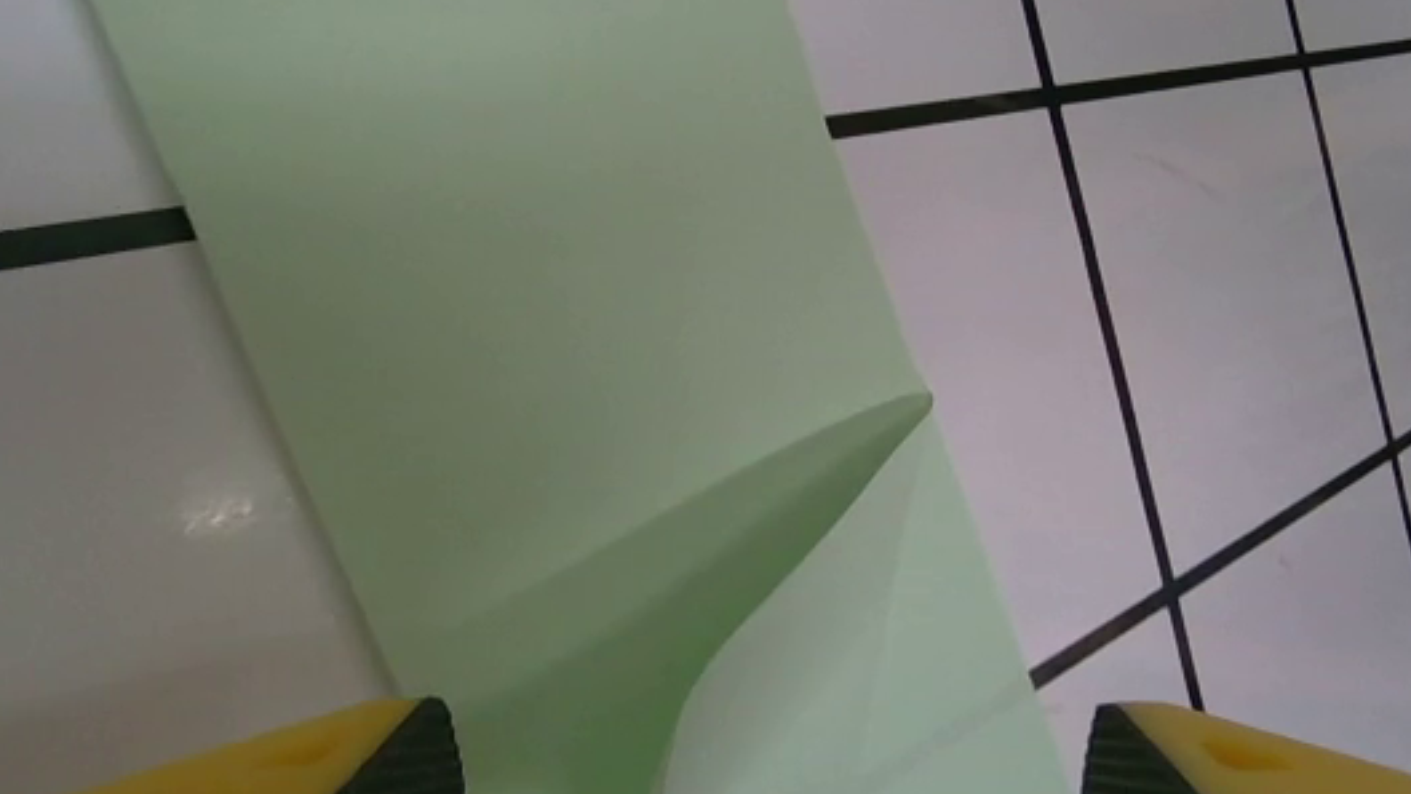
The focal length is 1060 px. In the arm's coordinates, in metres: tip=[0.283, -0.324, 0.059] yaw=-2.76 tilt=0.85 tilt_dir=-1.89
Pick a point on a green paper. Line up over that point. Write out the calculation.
Green paper: pixel (474, 97)
Going straight down, the gripper lands at: (537, 682)
Error right in the picture: about -0.012 m
Error up in the picture: about 0.075 m
Picture right, in the arm's axes = (cos(yaw), sin(yaw)) = (cos(-2.76), sin(-2.76)) = (-0.928, -0.372)
Picture up, in the arm's axes = (-sin(yaw), cos(yaw)) = (0.372, -0.928)
Move = error right * picture right + error up * picture up = -0.012 * (-0.928, -0.372) + 0.075 * (0.372, -0.928) = (0.039, -0.065) m
Target = tip + move = (0.283, -0.324) + (0.039, -0.065) = (0.322, -0.389) m
Length of the move = sqrt(0.039^2 + (-0.065)^2) = 0.076 m
Lined up to begin with (within 0.02 m)? 0.076 >= 0.02, so no
